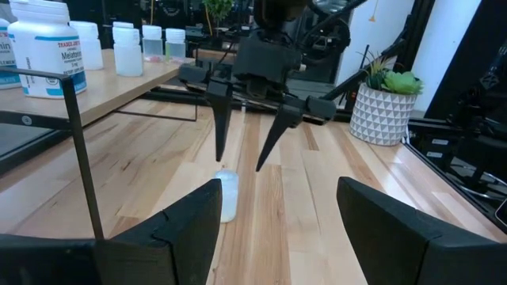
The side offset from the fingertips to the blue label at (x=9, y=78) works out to 249 mm left.
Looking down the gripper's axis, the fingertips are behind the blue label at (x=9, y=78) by 155 mm.
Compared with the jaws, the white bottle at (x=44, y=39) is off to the left.
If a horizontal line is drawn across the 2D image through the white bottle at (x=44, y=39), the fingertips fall below it.
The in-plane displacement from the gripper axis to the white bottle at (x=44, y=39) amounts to 195 mm left and 66 mm up.
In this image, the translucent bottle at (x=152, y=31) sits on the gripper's left.
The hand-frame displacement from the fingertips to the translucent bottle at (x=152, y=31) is 186 mm left, 89 mm up and 370 mm forward.
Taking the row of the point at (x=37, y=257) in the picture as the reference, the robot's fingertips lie above it.
